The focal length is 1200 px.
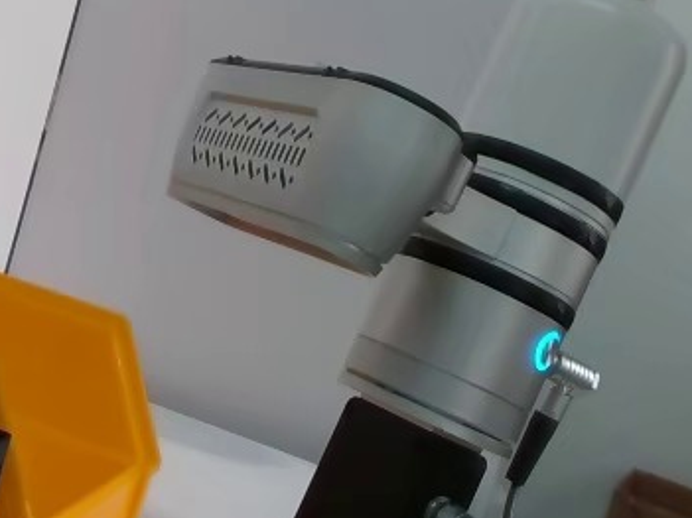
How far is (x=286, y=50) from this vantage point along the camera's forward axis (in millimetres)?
872

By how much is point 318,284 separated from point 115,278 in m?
0.156

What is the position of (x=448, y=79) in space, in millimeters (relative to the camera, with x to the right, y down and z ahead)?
(72, -126, 855)

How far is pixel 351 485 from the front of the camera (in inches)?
14.51

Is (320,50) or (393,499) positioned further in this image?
(320,50)

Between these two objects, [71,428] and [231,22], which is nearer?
[71,428]

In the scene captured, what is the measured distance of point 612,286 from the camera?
2.653 meters

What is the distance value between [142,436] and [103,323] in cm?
5.4

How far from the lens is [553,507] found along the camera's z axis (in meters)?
2.701

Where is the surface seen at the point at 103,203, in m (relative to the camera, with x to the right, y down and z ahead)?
(-0.182, -0.042, 0.899)

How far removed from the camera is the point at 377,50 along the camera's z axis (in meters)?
0.861

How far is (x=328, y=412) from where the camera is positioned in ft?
2.882

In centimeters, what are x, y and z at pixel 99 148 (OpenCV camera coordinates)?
(-18.4, -8.3, 89.7)

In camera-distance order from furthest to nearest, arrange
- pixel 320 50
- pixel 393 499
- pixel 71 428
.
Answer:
pixel 320 50 > pixel 71 428 > pixel 393 499

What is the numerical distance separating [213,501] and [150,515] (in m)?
0.060

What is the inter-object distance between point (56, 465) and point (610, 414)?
7.443 ft

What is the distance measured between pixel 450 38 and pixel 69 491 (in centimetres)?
46.2

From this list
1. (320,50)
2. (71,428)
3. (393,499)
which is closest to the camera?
(393,499)

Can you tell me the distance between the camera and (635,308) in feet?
8.692

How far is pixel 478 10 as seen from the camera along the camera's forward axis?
849 millimetres

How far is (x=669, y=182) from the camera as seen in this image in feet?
8.579

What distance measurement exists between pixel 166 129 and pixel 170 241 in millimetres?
83
